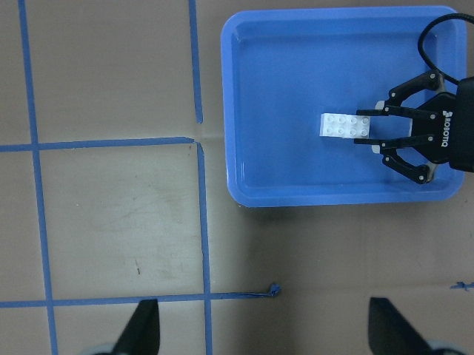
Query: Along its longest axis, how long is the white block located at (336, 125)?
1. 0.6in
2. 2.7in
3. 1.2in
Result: 2
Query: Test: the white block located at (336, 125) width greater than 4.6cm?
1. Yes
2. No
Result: 2
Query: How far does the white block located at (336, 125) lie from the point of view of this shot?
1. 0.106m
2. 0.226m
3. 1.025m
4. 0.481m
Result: 4
